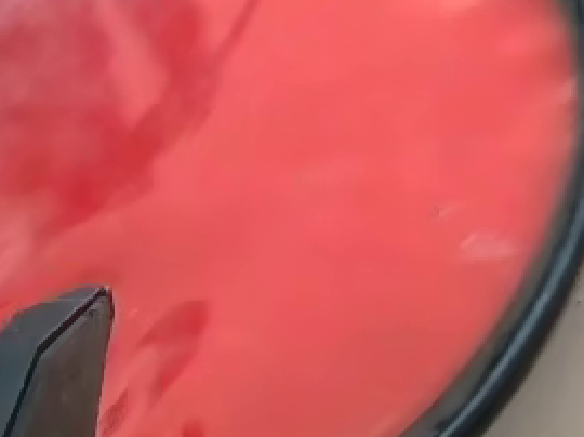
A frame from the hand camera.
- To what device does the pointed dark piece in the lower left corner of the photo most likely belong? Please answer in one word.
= Gripper
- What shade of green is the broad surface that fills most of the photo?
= The broad surface is red, not green.
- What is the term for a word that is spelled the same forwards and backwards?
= A palindrome
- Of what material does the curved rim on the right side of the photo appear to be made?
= Plastic or rubber
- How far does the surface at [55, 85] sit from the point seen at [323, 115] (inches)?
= 2.4
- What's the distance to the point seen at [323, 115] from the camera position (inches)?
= 7.4
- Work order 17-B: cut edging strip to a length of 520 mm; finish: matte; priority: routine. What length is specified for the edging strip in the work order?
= 520 mm
